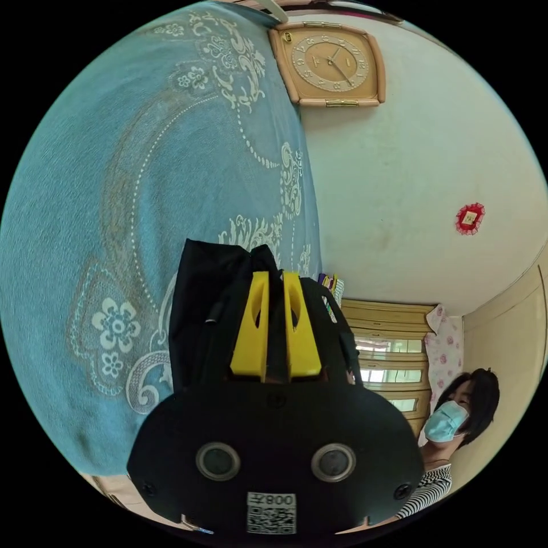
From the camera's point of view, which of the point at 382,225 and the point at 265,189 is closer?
the point at 265,189

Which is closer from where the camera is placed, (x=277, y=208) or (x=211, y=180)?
(x=211, y=180)

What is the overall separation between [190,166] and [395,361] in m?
2.271

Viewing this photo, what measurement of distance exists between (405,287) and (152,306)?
198.2 centimetres

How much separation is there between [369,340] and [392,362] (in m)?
0.409

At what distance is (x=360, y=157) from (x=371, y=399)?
0.870 meters

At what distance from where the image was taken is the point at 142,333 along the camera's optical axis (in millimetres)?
97

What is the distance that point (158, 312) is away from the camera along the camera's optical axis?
11.4cm

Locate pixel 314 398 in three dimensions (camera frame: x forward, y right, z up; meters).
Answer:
(0.047, 0.014, -0.043)

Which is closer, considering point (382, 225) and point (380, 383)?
point (382, 225)

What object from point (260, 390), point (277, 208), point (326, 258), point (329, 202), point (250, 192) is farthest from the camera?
point (326, 258)

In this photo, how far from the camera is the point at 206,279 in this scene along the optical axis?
0.531 ft

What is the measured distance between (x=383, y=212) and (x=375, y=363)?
1650 millimetres

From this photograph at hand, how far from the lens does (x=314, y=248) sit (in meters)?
0.944

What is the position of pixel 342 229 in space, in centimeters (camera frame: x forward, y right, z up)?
(100.3, 44.9, 33.3)

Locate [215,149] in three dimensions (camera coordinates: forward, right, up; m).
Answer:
(0.148, -0.073, 0.156)

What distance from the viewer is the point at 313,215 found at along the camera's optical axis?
31.15 inches

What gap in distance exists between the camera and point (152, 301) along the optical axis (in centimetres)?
10.7

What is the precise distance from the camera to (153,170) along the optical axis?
0.294ft

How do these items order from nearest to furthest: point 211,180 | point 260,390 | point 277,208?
point 260,390 < point 211,180 < point 277,208

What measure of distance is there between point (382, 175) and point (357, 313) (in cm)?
164.7

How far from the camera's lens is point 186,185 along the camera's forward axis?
0.126m

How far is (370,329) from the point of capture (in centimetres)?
169.3
